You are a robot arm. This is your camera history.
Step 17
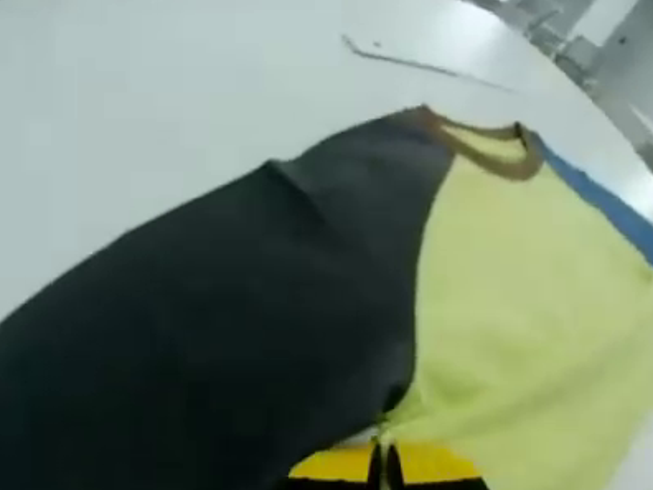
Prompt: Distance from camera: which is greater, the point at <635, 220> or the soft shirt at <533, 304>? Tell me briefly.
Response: The point at <635, 220> lies farther out.

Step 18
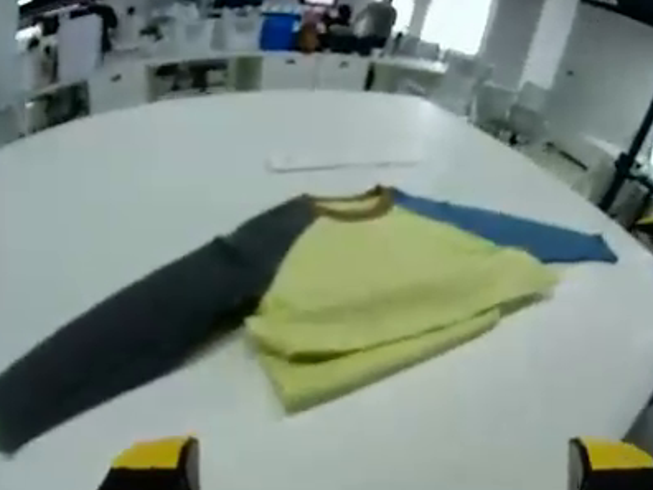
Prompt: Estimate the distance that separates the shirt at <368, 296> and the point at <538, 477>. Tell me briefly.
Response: It comes to 22.9 cm.

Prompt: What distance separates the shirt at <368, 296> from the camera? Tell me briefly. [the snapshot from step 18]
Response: 33.4 cm or so.

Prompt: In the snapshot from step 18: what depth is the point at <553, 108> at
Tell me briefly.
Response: I'd say 395.7 cm.

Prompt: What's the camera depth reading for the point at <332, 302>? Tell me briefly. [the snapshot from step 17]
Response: The point at <332, 302> sits about 13.8 cm away.

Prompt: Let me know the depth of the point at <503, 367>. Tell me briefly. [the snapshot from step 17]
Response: 13.6 cm from the camera.

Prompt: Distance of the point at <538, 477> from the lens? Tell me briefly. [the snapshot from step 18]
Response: 19.3 cm.

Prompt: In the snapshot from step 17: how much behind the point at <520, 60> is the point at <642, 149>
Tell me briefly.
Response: It's 86.8 cm farther away.

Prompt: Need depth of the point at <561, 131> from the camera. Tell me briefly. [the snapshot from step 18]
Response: It's 391.6 cm away.

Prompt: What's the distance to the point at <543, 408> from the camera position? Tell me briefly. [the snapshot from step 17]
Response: Roughly 12.6 cm.

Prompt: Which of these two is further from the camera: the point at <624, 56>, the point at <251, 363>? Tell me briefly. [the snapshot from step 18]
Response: Probably the point at <624, 56>.

